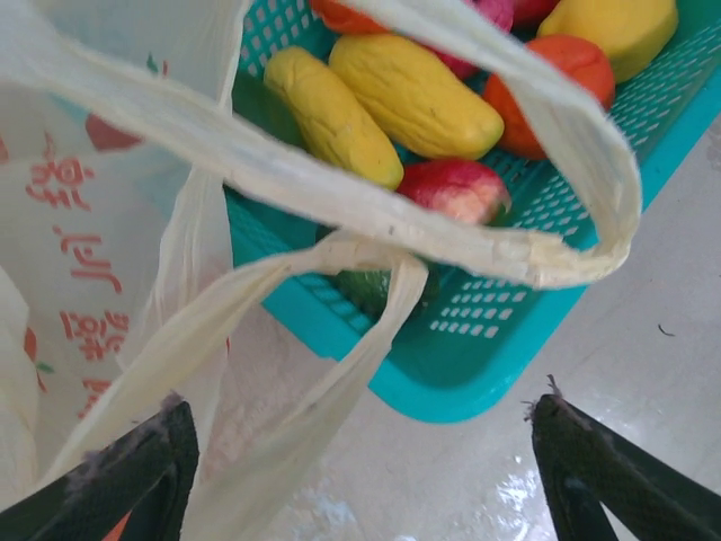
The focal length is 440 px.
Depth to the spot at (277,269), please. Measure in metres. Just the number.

0.135

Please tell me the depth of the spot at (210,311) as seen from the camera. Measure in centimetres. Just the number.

13.5

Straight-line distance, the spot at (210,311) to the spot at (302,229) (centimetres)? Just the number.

15.7

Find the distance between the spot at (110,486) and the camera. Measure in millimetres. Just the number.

66

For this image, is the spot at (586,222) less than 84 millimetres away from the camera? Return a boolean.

False

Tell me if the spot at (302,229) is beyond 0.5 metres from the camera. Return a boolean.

False

